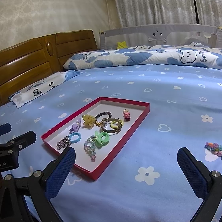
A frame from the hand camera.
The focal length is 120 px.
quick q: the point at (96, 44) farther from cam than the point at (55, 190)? Yes.
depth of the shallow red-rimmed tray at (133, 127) 30.1 centimetres.
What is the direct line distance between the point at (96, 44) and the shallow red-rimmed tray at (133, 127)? 196.3 centimetres.
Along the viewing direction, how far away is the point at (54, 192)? 6.6 centimetres.
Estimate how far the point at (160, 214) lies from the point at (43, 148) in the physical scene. 32.7 centimetres.
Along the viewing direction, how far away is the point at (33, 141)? 15.7 centimetres.
